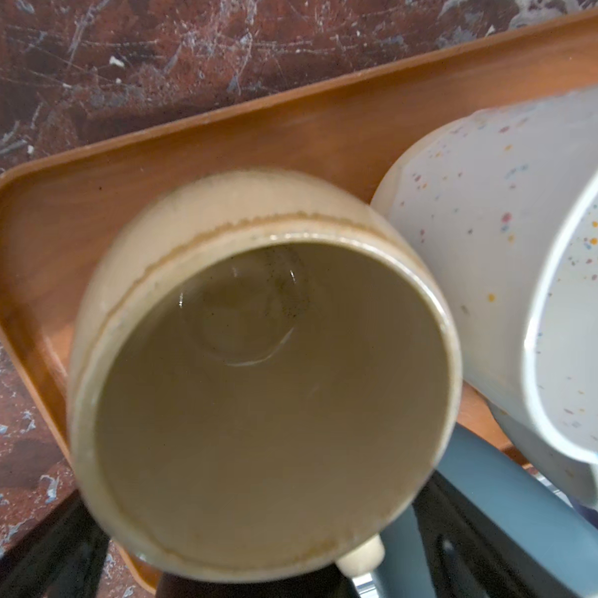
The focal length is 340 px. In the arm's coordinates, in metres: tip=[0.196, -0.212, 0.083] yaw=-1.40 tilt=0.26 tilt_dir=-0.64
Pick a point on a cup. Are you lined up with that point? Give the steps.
Cup: pixel (567, 208)
Spot straight below the gripper: (262, 492)
Gap right in the image ≈ 0.054 m
Gap up in the image ≈ 0.073 m
Image right, in the arm's axes = (cos(yaw), sin(yaw)) = (cos(-1.40), sin(-1.40)) = (0.170, -0.985)
Image up, in the arm's axes = (-sin(yaw), cos(yaw)) = (0.985, 0.170)
Move = gap right · image right + gap up · image up = 0.054 · (0.170, -0.985) + 0.073 · (0.985, 0.170) = (0.081, -0.041) m
New position = tip + move = (0.196, -0.212) + (0.081, -0.041) = (0.277, -0.253) m
Length of the move = √(0.081² + (-0.041)²) = 0.091 m
Lined up (within 0.02 m)? 0.091 ≥ 0.02, so no
